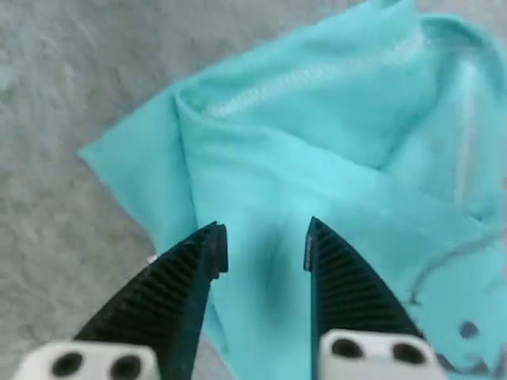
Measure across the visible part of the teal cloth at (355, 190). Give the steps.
Real size ≈ 15.5 cm
Edge pixels: (112, 190), (499, 190)
Apparent size = 499 - 112 = 387 px
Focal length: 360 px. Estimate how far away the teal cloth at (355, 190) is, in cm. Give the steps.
Depth = focal length * real size / apparent size = 360 * 15.5 / 387 = 14.4 cm
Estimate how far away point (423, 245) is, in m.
0.153
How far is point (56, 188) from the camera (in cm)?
15.2
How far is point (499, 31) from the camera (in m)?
0.126
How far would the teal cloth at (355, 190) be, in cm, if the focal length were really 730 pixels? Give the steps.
Depth = focal length * real size / apparent size = 730 * 15.5 / 387 = 29.2 cm
